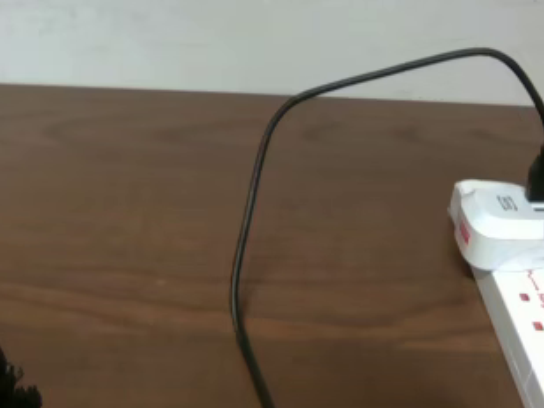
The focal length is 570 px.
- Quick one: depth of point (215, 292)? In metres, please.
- 0.355 metres
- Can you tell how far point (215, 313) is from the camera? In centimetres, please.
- 34.0 centimetres
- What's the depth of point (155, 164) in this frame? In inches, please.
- 19.2 inches
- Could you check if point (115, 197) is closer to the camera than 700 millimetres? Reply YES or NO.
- YES
